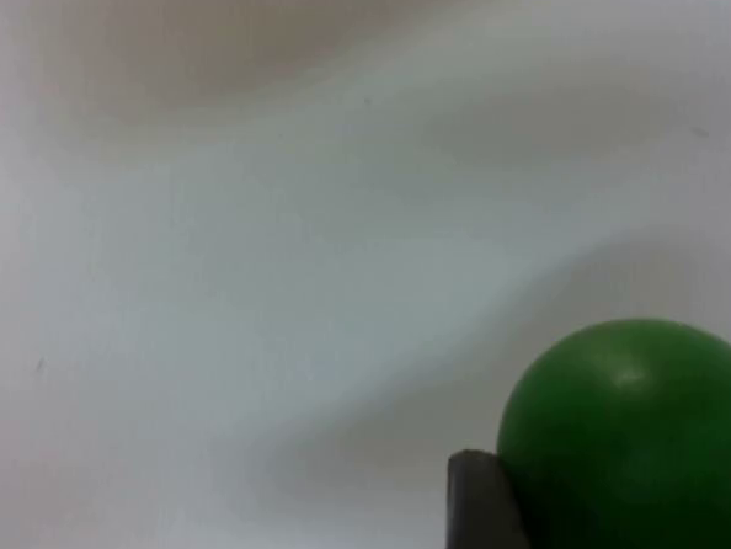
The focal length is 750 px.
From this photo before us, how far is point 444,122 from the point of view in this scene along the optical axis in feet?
0.64

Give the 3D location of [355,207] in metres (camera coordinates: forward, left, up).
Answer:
(0.192, 0.003, 0.017)

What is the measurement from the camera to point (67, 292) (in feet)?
0.61

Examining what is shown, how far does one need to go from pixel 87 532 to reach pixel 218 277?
0.07 metres

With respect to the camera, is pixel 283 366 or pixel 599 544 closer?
pixel 599 544

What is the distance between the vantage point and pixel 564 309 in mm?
191

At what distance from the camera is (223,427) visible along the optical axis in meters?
0.18

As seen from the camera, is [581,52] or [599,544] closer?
[599,544]

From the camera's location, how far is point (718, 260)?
0.635 ft

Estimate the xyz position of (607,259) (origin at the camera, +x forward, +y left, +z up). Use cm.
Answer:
(19.3, -6.1, 0.4)

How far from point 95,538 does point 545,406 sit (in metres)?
0.13

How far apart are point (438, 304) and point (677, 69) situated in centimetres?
8.6

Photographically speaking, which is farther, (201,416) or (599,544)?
(201,416)

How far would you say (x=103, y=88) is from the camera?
19.2cm

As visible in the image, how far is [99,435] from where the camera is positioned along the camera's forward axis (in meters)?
0.18

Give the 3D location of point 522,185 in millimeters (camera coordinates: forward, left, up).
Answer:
(194, -40, 23)

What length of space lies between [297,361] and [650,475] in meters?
0.10

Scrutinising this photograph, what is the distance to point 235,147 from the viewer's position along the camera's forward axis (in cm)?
19.2

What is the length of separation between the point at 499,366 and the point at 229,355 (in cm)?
6.8

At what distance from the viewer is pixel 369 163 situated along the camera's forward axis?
193 mm

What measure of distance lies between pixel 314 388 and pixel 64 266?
7.0 cm
